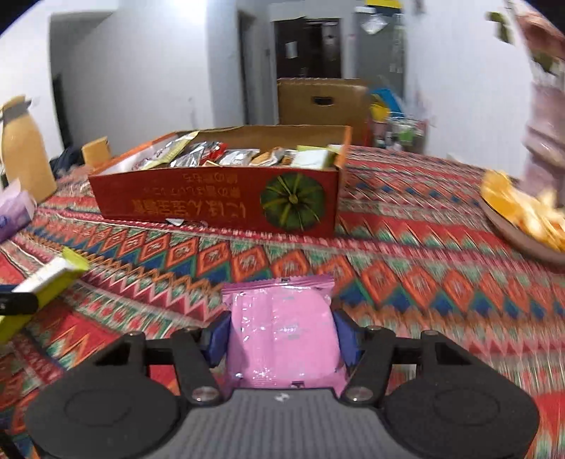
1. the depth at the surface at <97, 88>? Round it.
approx. 236 cm
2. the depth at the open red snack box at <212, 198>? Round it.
approx. 24 cm
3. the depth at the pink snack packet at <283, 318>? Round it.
approx. 13 cm
